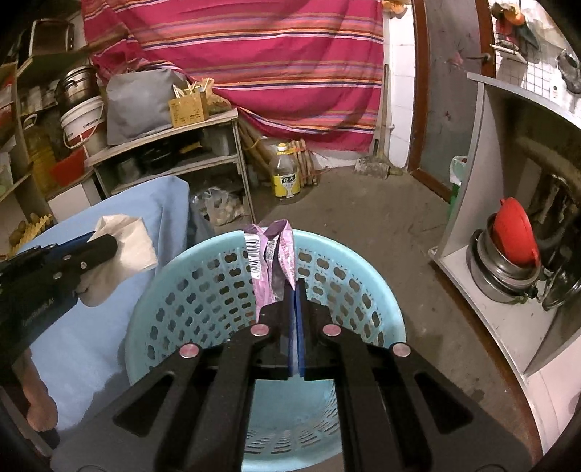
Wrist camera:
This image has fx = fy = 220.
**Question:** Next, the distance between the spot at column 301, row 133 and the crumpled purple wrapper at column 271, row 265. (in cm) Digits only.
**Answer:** 135.2

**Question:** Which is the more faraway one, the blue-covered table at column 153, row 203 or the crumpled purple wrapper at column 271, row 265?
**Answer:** blue-covered table

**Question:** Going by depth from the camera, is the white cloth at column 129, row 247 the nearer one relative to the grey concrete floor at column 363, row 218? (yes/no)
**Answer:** yes

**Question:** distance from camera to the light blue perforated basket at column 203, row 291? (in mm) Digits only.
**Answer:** 262

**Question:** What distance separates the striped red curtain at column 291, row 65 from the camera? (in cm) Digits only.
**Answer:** 103.4

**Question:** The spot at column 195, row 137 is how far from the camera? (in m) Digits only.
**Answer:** 0.974

